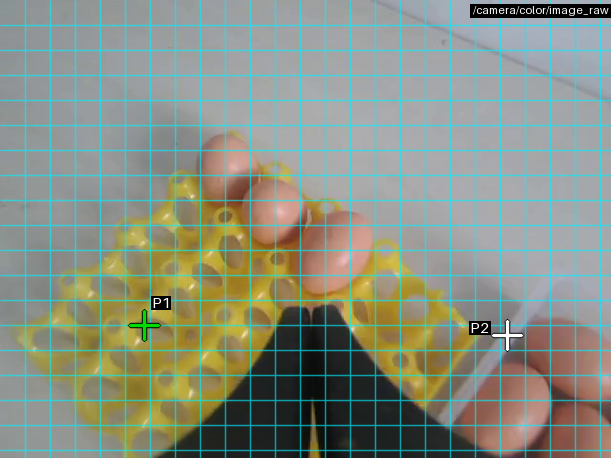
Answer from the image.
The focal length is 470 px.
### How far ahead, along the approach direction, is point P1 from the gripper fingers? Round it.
6 inches

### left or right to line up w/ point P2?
right

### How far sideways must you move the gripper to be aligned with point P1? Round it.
left 4 inches

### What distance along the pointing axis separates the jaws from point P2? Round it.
5 inches

